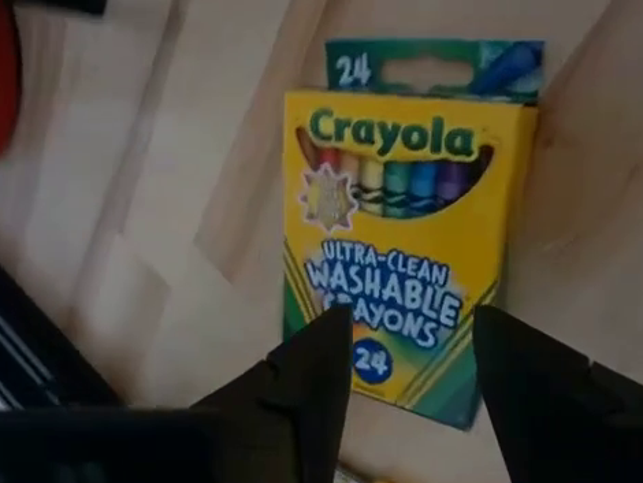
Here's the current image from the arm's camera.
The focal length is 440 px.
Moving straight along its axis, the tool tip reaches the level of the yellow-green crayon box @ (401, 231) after 3 cm.
